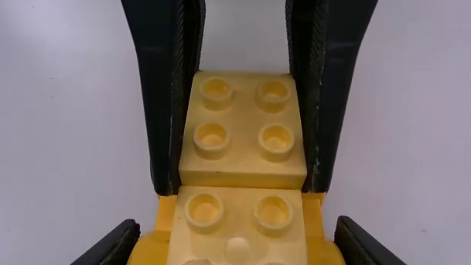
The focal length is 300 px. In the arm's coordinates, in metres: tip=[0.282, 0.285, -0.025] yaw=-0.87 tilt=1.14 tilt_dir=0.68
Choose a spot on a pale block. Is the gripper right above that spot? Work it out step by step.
Pale block: at (243, 126)
Spot straight below the gripper: (237, 236)
Error right in the picture ≈ 0.000 m
Error up in the picture ≈ 0.018 m
Picture right, in the arm's axes = (cos(yaw), sin(yaw)) = (cos(-0.87), sin(-0.87)) = (0.645, -0.764)
Picture up, in the arm's axes = (-sin(yaw), cos(yaw)) = (0.764, 0.645)
Move = error right × picture right + error up × picture up = 0.000 × (0.645, -0.764) + 0.018 × (0.764, 0.645) = (0.014, 0.012) m
Goal = tip + move = (0.282, 0.285) + (0.014, 0.012) = (0.296, 0.297) m
Distance to move = √(0.014² + 0.012²) = 0.018 m
Lined up (within 0.02 m)? 0.018 < 0.02, so yes
